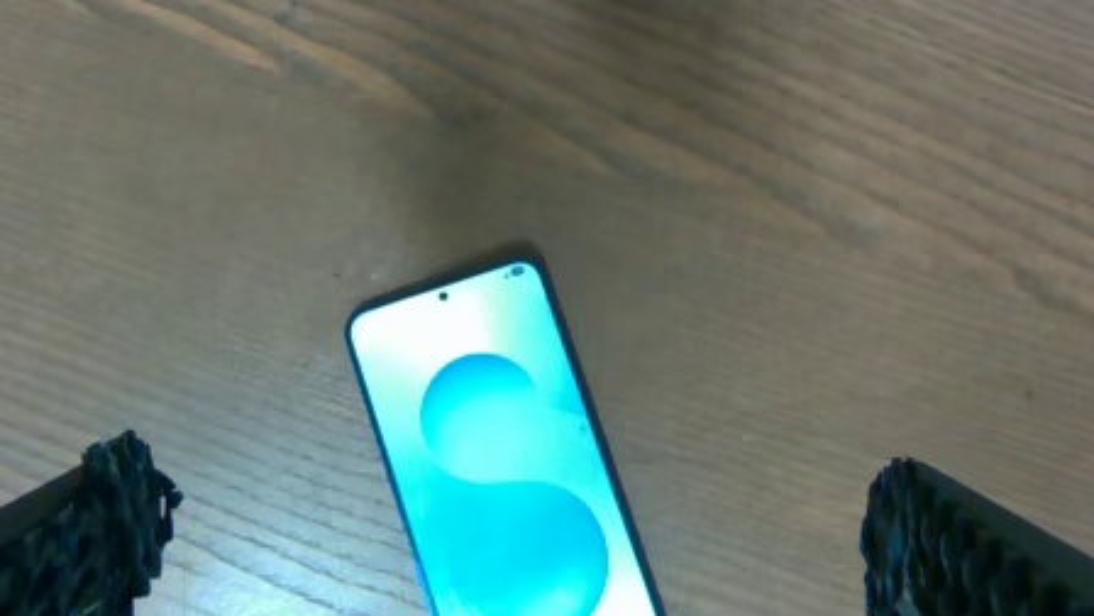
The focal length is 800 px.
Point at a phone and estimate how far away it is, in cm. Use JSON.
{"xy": [538, 583], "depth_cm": 27.4}
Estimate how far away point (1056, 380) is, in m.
0.312
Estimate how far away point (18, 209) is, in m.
0.288
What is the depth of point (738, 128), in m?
0.318
